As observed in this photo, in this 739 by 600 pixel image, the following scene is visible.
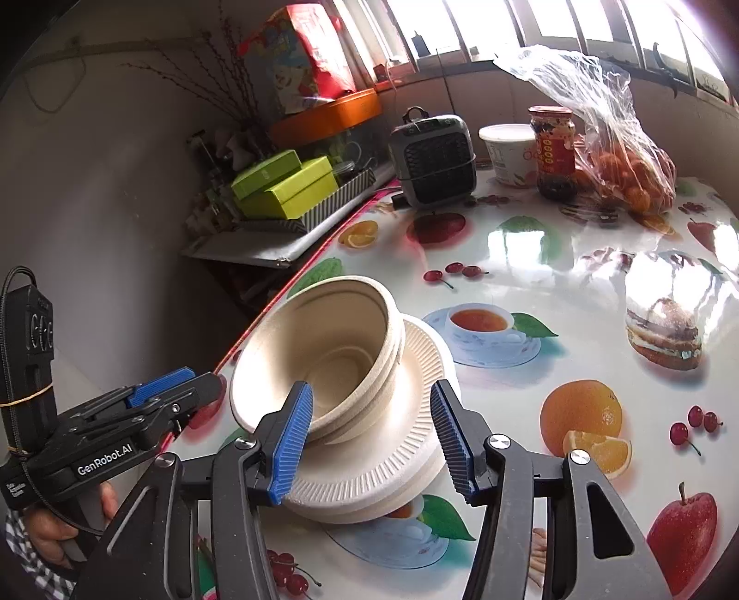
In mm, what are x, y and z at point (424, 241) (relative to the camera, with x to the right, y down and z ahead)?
(71, -92, 350)

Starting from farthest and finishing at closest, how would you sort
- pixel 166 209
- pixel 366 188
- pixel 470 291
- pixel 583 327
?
pixel 166 209 → pixel 366 188 → pixel 470 291 → pixel 583 327

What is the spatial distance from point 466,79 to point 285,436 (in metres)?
0.730

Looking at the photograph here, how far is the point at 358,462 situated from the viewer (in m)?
0.165

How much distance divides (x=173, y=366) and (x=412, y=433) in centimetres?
115.8

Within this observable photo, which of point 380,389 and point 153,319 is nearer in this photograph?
point 380,389

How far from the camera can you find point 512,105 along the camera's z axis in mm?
445

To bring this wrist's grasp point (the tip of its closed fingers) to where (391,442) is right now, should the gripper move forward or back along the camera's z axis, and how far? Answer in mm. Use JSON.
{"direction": "forward", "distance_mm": 35}

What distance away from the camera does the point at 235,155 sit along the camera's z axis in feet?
2.608

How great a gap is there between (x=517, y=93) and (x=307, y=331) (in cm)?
64.8

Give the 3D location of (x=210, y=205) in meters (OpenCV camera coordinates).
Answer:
(-0.534, -0.363, 0.801)

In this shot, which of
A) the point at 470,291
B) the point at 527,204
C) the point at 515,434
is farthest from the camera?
the point at 527,204

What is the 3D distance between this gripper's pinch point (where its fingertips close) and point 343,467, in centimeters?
7.7

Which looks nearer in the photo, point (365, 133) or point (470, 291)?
point (470, 291)

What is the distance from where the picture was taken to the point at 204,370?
1070 millimetres

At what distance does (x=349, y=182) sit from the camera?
55.1 centimetres

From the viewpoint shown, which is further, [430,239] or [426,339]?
[430,239]

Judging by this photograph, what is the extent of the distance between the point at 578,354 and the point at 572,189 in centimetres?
27.1

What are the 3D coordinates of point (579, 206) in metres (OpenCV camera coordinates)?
(0.292, -0.149, 0.294)

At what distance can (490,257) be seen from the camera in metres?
0.286

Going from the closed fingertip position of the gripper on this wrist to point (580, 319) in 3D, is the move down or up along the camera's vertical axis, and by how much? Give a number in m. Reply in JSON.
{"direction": "up", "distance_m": 0.031}

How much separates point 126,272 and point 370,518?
109.6 cm

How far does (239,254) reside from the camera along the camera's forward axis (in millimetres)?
603

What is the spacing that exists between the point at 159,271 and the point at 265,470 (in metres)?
1.102

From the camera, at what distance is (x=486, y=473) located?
2.67 inches

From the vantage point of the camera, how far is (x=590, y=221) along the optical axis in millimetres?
266

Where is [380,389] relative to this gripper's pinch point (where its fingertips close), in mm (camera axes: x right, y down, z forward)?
(5, 3, 15)
